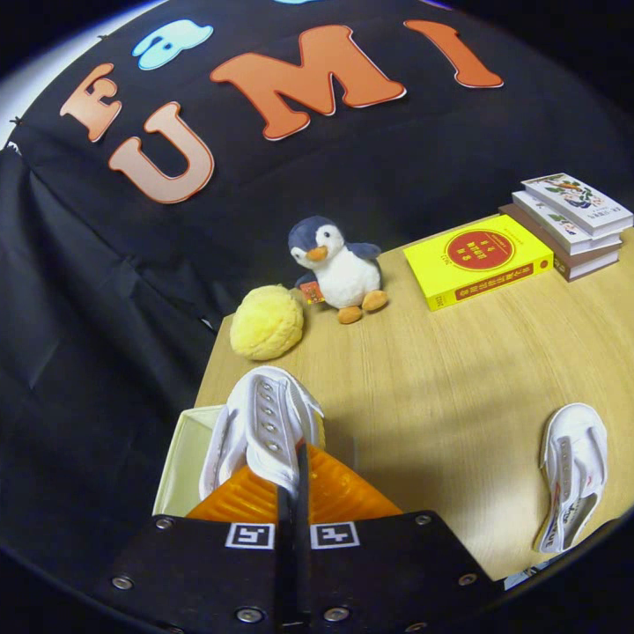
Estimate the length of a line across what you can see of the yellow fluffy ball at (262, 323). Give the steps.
Physical span ≈ 15.2 cm
Edge pixels: (229, 323), (305, 323)
Apparent span = 305 − 229 = 76 px
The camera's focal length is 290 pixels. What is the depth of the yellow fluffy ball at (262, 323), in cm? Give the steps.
Distance = focal length × physical span ÷ apparent span = 290 × 15.2 ÷ 76 = 58.0 cm
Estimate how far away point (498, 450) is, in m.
0.256
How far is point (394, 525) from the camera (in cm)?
6.2
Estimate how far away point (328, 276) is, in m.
0.529
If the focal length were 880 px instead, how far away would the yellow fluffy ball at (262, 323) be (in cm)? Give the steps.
Distance = focal length × physical span ÷ apparent span = 880 × 15.2 ÷ 76 = 176.0 cm
